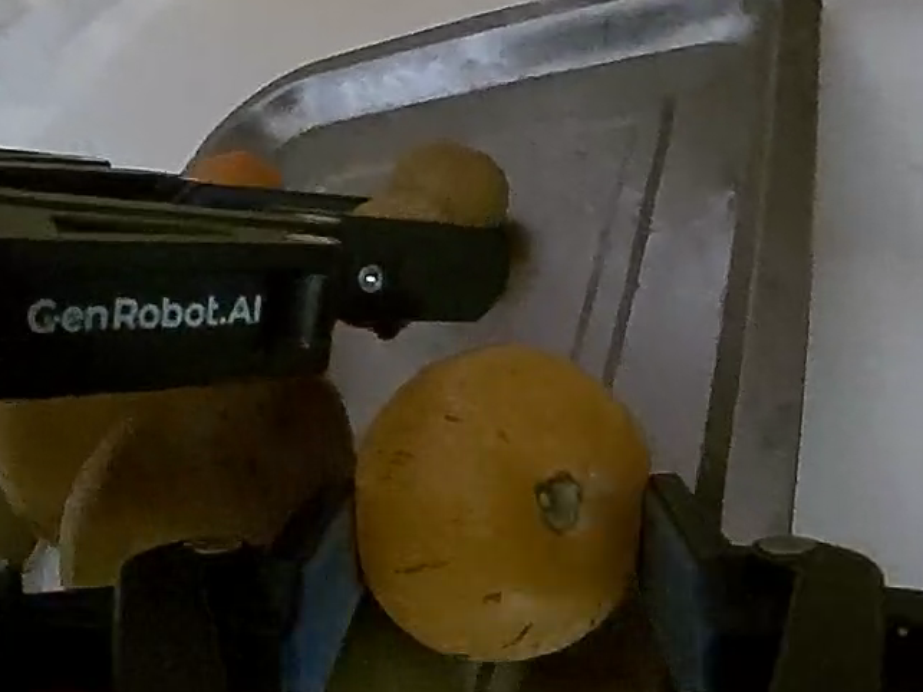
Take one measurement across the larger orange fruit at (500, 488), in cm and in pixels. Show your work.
Actual size ≈ 4.1 cm
Opposite edges: (474, 658), (522, 348)
Size in the image = sqrt((522 - 474)^2 + (658 - 348)^2) = 314 px
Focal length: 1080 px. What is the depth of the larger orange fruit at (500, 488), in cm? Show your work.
Depth = focal length * actual size / size in the image = 1080 * 4.1 / 314 = 14.1 cm
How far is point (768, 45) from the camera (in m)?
0.270
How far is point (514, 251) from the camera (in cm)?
26.1
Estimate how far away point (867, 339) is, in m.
0.206
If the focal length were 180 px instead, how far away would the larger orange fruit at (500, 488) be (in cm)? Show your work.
Depth = focal length * actual size / size in the image = 180 * 4.1 / 314 = 2.4 cm
